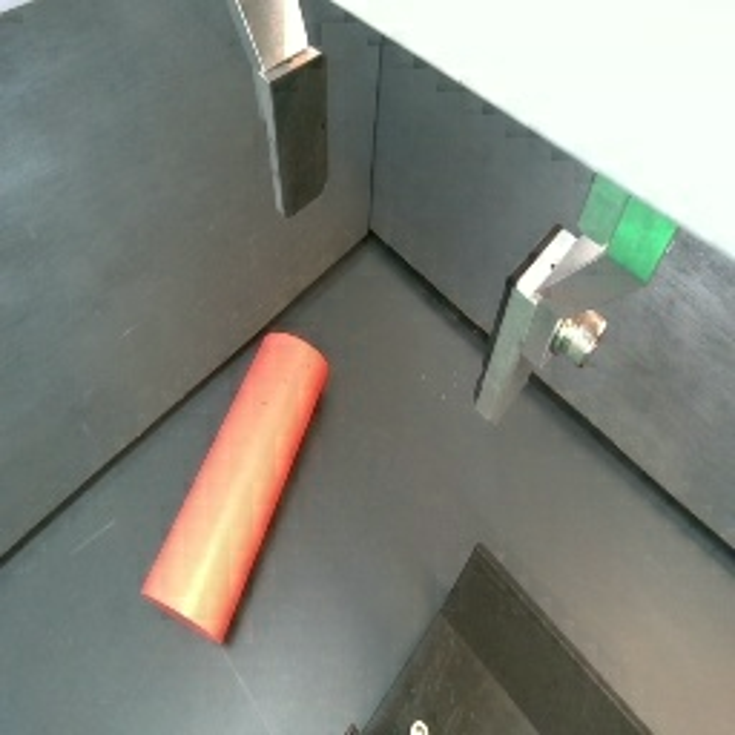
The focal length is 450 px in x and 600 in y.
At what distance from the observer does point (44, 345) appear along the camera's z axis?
0.286 metres

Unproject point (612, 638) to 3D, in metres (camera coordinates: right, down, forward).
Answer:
(0.149, 0.118, 0.260)

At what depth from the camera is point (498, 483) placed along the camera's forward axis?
306 mm

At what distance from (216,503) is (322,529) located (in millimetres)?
69

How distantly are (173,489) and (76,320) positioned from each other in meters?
0.106

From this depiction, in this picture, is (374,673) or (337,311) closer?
(374,673)

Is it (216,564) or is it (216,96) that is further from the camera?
(216,96)

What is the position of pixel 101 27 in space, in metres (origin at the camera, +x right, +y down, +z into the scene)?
(-0.169, -0.170, 0.293)

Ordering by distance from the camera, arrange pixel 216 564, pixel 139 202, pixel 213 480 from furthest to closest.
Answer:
pixel 139 202 → pixel 213 480 → pixel 216 564

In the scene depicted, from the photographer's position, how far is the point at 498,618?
24.3cm

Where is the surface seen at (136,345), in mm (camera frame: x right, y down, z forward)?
(-156, -13, 313)

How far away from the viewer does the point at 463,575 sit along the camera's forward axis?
0.831 ft

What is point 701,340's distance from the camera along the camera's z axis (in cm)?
28.2

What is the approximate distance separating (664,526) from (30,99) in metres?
0.452

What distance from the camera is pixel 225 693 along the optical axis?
0.250 m

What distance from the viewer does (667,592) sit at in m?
0.272

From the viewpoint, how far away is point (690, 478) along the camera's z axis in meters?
0.285

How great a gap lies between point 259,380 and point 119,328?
4.01 inches

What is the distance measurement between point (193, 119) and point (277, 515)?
0.726 feet

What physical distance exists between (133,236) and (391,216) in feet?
0.682

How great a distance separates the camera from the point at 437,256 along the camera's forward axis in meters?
0.375

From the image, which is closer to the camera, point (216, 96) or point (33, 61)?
point (33, 61)

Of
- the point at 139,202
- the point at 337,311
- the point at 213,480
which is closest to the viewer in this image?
the point at 213,480
